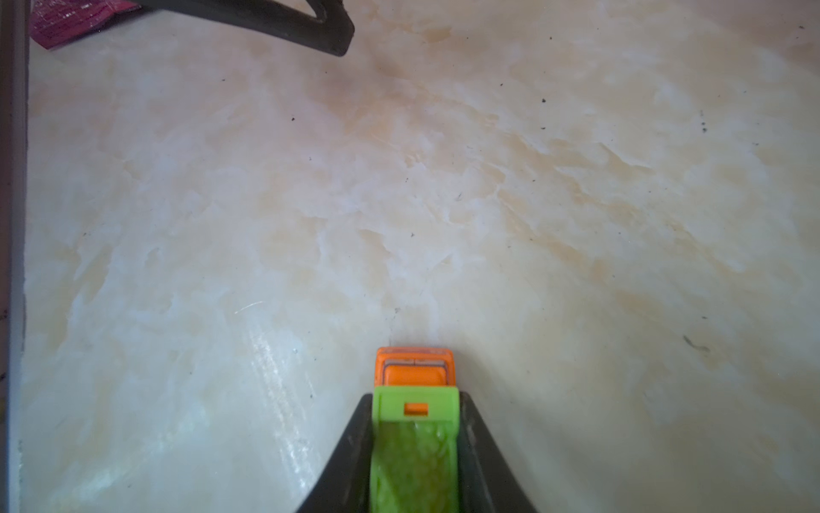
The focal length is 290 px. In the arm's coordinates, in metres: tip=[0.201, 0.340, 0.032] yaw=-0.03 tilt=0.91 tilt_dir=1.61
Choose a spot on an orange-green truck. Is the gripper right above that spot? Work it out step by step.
Orange-green truck: pixel (414, 368)
Spot straight below the gripper: (413, 410)
Gap right in the image ≈ 0.001 m
Gap up in the image ≈ 0.012 m
Image right, in the arm's axes = (cos(yaw), sin(yaw)) = (cos(-0.03), sin(-0.03)) = (1.000, -0.030)
Image up, in the arm's axes = (-sin(yaw), cos(yaw)) = (0.030, 1.000)
Move = gap right × image right + gap up × image up = 0.001 × (1.000, -0.030) + 0.012 × (0.030, 1.000) = (0.001, 0.012) m
New position = tip + move = (0.201, 0.340) + (0.001, 0.012) = (0.202, 0.352) m
Distance to move = √(0.001² + 0.012²) = 0.012 m
Lined up (within 0.02 m)? 0.012 < 0.02, so yes
